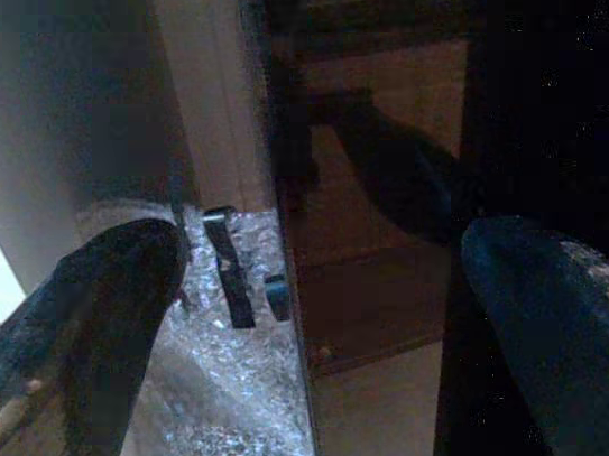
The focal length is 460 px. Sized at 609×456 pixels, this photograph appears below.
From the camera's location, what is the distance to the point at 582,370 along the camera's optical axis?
0.065 metres

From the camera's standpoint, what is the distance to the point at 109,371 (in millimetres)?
68

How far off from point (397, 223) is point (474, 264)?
22mm

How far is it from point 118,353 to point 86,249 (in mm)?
18

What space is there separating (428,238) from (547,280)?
4.4cm

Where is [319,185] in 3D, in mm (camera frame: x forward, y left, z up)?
(105, -3, 10)

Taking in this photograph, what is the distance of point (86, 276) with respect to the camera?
0.068m

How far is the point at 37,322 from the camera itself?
6.1 centimetres

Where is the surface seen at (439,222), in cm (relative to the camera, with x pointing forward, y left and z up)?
(11.3, -3.4, 0.1)

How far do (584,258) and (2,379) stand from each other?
0.082 meters

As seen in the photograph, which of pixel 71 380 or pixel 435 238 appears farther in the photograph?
pixel 435 238

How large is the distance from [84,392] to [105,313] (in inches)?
0.44

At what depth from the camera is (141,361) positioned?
0.079 meters

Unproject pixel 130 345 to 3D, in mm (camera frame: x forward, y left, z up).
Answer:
(75, 29, -19)

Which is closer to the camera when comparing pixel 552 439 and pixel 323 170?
pixel 552 439

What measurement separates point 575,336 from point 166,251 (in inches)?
2.89

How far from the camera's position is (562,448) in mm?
70

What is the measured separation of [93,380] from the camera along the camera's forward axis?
0.210 feet

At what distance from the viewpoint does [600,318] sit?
0.201 ft

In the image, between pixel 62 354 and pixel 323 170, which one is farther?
pixel 323 170

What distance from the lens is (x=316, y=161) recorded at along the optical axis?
4.01 inches
